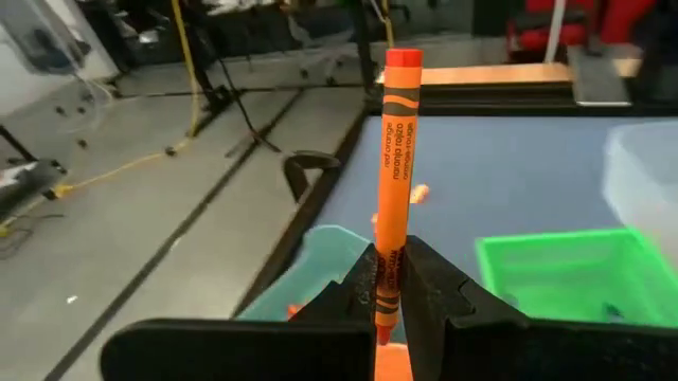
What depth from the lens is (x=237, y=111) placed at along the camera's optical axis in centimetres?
274.7

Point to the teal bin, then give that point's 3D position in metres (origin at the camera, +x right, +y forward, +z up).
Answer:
(307, 277), at (-0.032, 0.317, -0.078)

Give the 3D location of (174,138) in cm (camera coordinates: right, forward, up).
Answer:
(-129.2, 262.8, 43.0)

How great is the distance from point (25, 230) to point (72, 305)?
0.95 metres

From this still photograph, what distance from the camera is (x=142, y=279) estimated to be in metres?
1.58

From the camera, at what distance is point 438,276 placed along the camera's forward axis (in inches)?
3.01

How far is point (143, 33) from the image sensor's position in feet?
6.75

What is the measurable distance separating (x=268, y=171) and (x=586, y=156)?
69.73 inches

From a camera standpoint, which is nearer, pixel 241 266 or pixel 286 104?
pixel 241 266

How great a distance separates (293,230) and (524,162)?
0.28 meters

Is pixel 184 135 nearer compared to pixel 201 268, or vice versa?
pixel 201 268

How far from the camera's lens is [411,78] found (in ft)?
0.26

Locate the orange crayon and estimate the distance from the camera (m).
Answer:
(394, 180), 0.087 m

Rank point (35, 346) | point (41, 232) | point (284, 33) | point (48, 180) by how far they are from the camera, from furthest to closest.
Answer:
point (284, 33), point (48, 180), point (41, 232), point (35, 346)

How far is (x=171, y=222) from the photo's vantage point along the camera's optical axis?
1.85 metres

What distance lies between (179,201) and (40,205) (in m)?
1.14

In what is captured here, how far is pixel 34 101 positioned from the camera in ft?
12.20

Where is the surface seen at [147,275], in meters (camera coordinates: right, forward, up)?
(-0.909, 1.593, -0.383)

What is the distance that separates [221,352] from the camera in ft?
0.12
